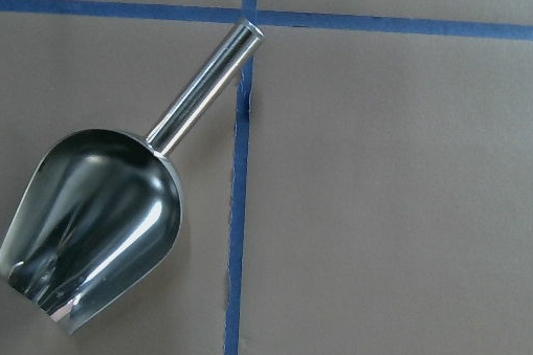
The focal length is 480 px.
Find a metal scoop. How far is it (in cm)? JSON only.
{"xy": [95, 223], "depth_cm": 31.2}
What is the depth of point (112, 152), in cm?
30.2
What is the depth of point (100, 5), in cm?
33.3
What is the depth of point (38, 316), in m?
0.35
